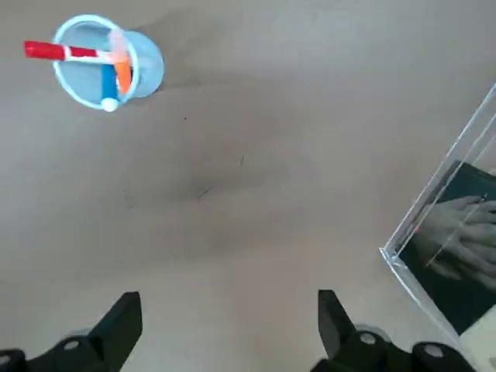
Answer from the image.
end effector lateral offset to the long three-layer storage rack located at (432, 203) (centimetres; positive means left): -27.1
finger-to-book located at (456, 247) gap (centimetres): 34.5
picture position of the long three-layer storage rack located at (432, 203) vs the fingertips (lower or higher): higher
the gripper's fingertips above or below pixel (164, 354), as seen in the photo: above
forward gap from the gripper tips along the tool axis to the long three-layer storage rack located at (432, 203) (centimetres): 27.7
